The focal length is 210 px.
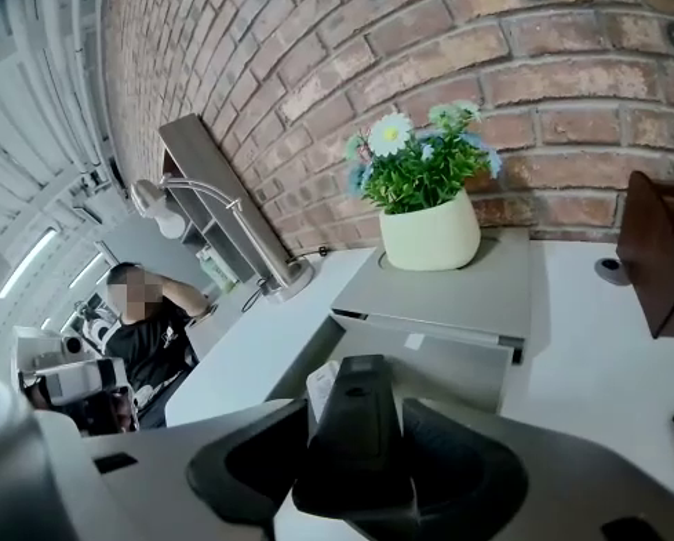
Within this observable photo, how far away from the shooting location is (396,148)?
142 mm

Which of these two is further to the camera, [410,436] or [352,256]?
[352,256]

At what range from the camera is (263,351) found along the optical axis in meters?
0.371

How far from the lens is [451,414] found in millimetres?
60

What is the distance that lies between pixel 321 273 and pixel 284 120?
35.7cm

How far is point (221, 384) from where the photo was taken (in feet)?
1.150

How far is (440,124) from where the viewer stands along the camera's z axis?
8.63 inches

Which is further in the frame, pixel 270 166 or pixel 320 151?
pixel 270 166

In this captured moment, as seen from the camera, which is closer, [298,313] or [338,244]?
[298,313]

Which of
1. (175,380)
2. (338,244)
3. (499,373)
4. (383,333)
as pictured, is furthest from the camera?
(175,380)

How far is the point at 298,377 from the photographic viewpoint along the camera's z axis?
0.250 meters

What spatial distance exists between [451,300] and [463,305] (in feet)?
0.051

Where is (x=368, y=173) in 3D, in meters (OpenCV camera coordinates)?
(0.030, -0.098, 0.201)

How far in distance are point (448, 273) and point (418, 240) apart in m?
0.054

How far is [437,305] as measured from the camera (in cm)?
20.1

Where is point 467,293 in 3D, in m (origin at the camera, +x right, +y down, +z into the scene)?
(0.136, 0.021, 0.192)

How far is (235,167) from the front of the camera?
0.616 m

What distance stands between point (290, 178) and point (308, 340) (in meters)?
0.416

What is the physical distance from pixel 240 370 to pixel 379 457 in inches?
14.71

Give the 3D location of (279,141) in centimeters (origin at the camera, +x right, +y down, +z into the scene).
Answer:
(-13.6, -30.2, 45.4)

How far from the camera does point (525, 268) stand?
0.174 meters

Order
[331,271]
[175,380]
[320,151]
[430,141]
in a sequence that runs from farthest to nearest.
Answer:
[175,380] → [331,271] → [320,151] → [430,141]

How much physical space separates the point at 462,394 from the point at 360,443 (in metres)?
0.133
